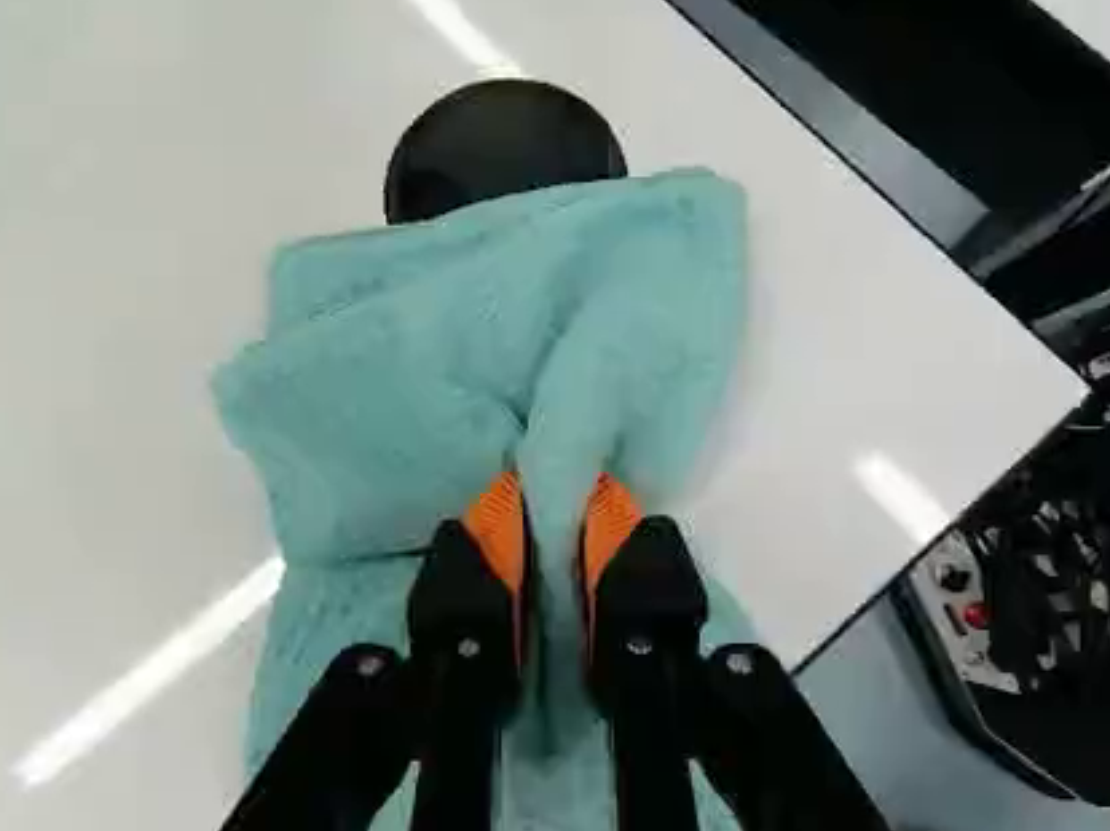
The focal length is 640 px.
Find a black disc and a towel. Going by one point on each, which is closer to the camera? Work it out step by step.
Black disc: pixel (497, 138), depth: about 23.5 cm
Towel: pixel (550, 336), depth: about 19.4 cm
Comparison: 19.4 < 23.5
Closer to the camera: towel
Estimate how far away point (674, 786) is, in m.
0.101
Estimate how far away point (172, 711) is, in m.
0.204
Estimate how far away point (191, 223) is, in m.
0.239
